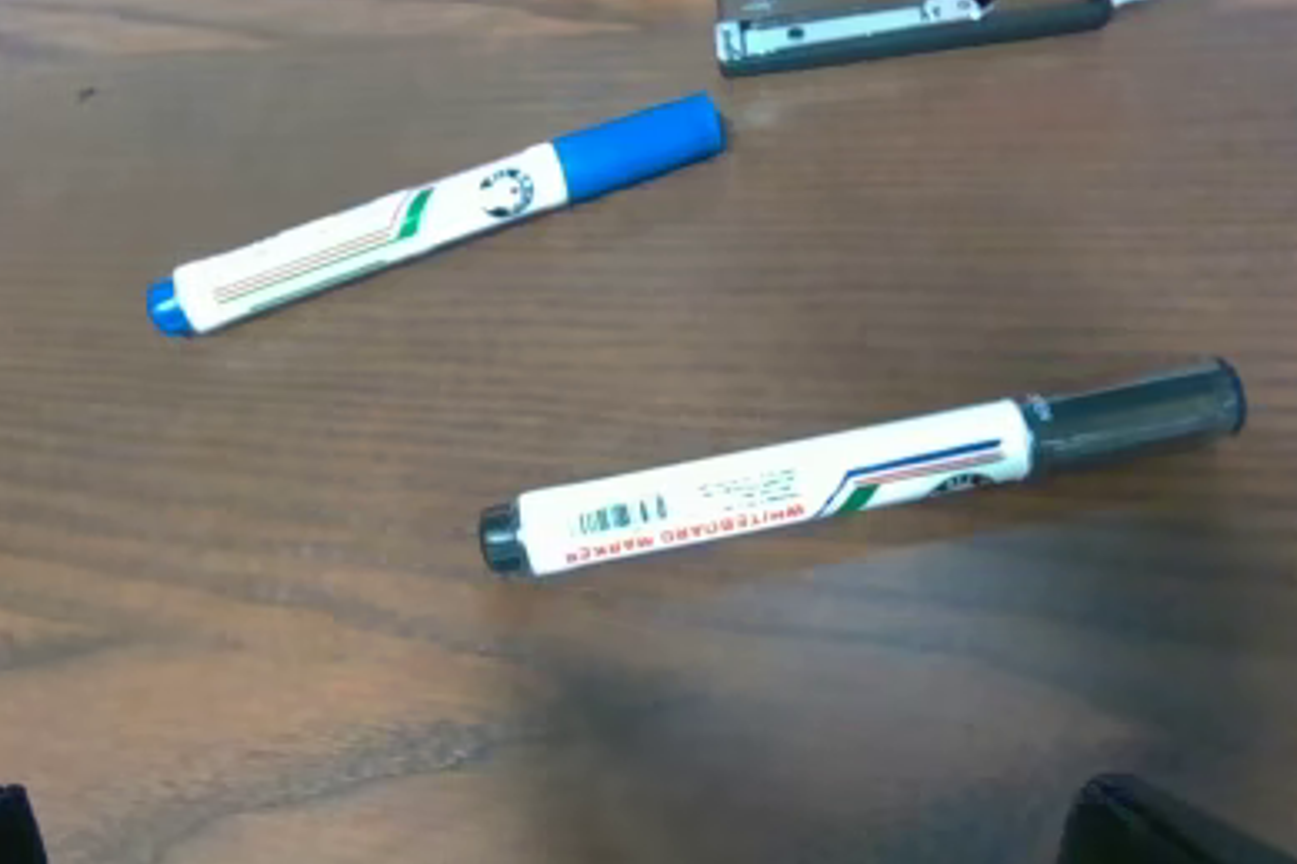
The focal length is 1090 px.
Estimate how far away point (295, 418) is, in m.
0.24
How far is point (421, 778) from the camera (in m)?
0.20
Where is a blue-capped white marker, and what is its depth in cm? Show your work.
Position in the image: (601, 158)
Endpoints: (150, 315), (721, 118)
Apparent span = √((721 - 150)² + (315 - 118)²) = 604 px
True span ≈ 13.9 cm
Depth = focal length · true span / apparent span = 1090 · 13.9 / 604 = 25.1 cm
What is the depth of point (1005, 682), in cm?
18.5
